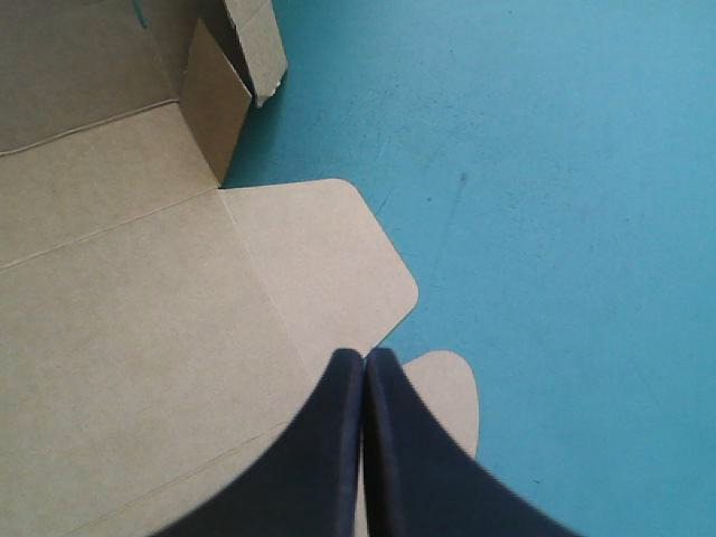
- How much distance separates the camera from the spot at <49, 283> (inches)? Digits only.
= 14.6
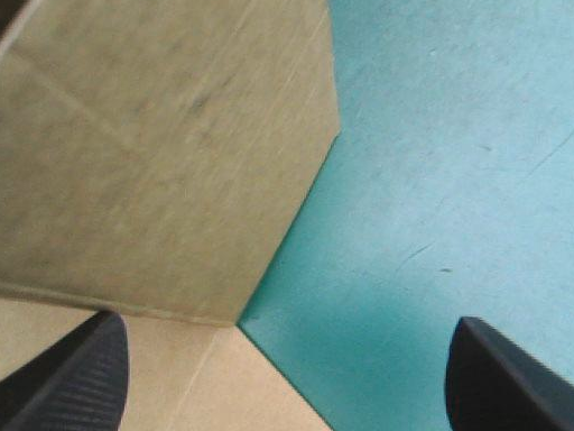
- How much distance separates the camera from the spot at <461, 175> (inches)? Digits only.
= 9.3
